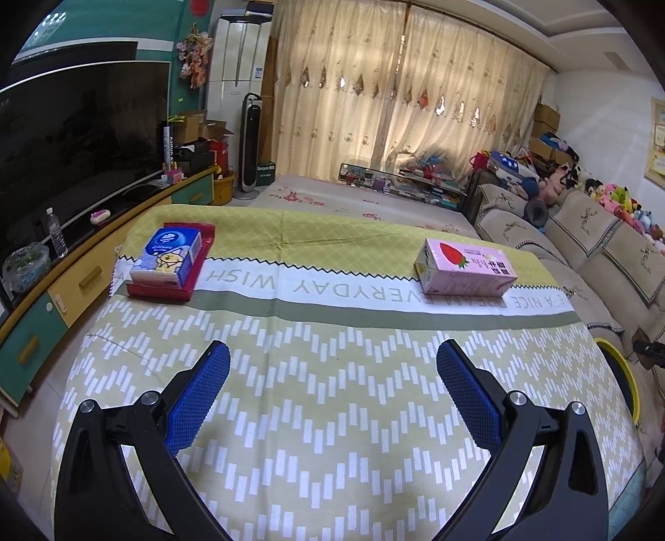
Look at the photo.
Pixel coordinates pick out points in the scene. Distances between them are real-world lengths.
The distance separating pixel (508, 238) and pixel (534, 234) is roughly 24 centimeters.
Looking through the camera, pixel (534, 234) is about 136 centimeters away.
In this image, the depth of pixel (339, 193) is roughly 212 centimeters.
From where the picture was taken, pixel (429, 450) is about 13 centimeters away.
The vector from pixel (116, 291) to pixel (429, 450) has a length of 30 centimeters.
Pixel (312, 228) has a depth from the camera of 29 centimeters.
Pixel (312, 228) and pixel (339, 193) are 194 centimeters apart.
